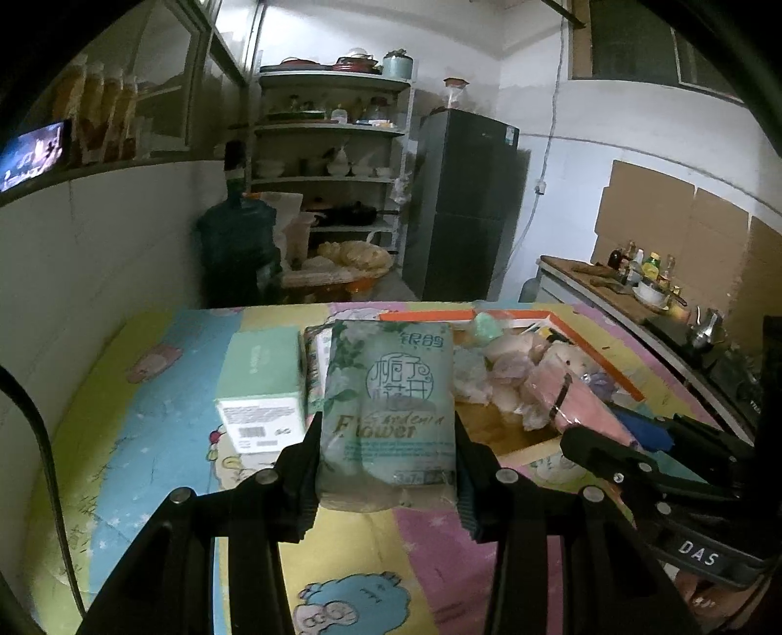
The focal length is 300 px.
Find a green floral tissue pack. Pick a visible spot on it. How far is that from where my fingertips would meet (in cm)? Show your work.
Where the fingertips would meet: pixel (387, 419), depth: about 13.1 cm
Green floral tissue pack: pixel (386, 437), depth: about 9.4 cm
Ahead = object depth - fingertip depth = 9.4 - 13.1 = -3.7 cm
Right of the fingertips: about 0.0 cm
Down from the fingertips: about -0.3 cm
Total distance = sqrt(ahead^2 + right^2 + down^2) = sqrt((-3.7)^2 + 0.0^2 + (-0.3)^2) = 3.7 cm
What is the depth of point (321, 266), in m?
1.228
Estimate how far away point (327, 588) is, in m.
0.141
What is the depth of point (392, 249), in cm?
205.4
